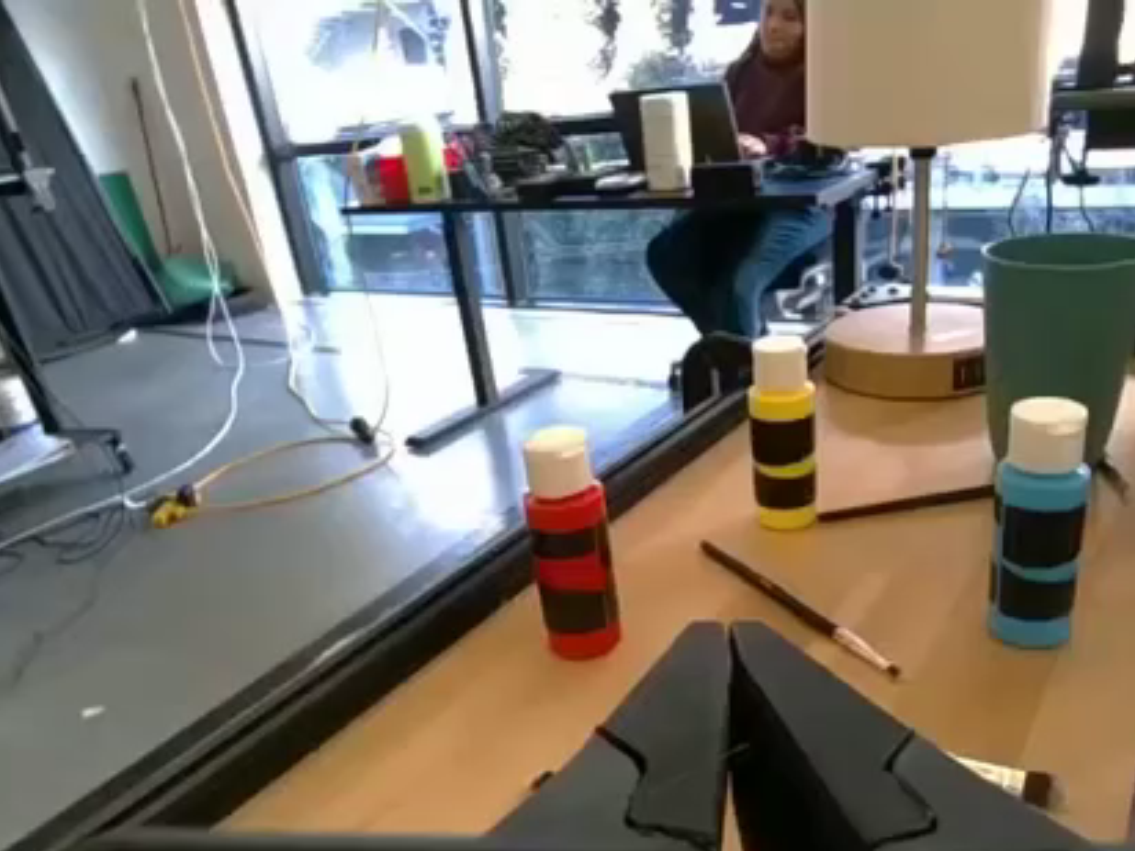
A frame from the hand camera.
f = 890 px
To carry the yellow bottle seen at column 783, row 395 over to the red paint bottle seen at column 563, row 505, should the arm head toward the left side of the frame? yes
Suppose the red paint bottle seen at column 563, row 505 and the yellow bottle seen at column 783, row 395 switched positions. On which side of the yellow bottle seen at column 783, row 395 would the red paint bottle seen at column 563, row 505 then be, left or right? right
